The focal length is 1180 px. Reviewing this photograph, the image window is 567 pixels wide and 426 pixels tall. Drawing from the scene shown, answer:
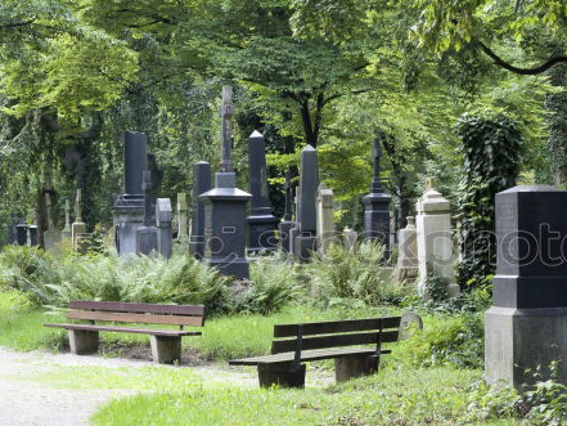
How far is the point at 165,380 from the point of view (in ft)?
44.6

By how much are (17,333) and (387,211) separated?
1016 cm

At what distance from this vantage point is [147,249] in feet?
80.7

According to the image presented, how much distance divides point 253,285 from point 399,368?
22.6 feet

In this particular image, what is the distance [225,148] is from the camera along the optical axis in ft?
74.2

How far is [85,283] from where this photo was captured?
61.0 ft

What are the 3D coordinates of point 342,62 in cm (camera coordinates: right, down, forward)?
(145, -366, 2900)

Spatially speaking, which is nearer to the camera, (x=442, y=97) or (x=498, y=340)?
(x=498, y=340)

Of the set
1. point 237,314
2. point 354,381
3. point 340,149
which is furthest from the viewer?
point 340,149

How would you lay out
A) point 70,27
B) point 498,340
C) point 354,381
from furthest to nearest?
point 70,27
point 354,381
point 498,340

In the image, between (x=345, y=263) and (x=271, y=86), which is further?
(x=271, y=86)

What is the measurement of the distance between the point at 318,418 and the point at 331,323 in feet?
8.83

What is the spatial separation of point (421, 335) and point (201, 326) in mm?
3426

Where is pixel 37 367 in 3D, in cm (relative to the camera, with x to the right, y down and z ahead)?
(-311, 197, 1546)

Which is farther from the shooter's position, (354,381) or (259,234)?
(259,234)

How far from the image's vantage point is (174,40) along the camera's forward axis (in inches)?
1193

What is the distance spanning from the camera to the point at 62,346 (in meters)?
17.9

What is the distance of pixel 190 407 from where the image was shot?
1052cm

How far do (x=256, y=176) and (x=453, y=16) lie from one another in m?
14.6

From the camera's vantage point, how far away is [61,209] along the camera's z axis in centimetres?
3843

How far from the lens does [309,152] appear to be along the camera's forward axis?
2604cm

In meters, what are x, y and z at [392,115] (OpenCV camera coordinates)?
(2.77, -2.48, 30.05)

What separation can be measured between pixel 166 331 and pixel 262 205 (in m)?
11.9
